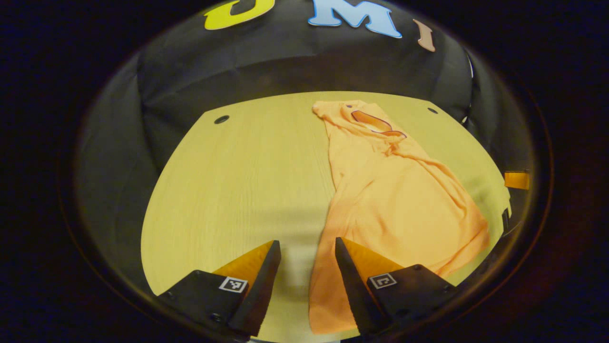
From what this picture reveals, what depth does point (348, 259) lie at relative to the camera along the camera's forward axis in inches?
3.84

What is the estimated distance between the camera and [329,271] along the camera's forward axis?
14.4 centimetres

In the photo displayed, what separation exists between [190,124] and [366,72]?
0.868 meters

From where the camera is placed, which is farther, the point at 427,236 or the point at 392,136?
the point at 392,136

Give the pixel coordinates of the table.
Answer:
(238, 181)

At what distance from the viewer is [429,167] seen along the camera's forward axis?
237 mm

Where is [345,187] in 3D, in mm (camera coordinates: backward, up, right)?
(-223, -21, 60)

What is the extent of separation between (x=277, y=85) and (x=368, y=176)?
0.549 m

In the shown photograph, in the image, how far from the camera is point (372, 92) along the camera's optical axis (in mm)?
562

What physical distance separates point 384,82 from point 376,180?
23.18 inches

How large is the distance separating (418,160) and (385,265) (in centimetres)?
26.7

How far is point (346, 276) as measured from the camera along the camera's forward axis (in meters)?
0.087

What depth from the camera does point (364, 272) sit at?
0.075 meters

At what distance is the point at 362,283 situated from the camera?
0.064 metres

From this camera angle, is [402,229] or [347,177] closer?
[402,229]

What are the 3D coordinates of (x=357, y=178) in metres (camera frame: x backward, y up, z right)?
(-0.231, -0.006, 0.082)

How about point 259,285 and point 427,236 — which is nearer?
point 259,285

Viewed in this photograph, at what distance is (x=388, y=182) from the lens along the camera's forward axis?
0.223m
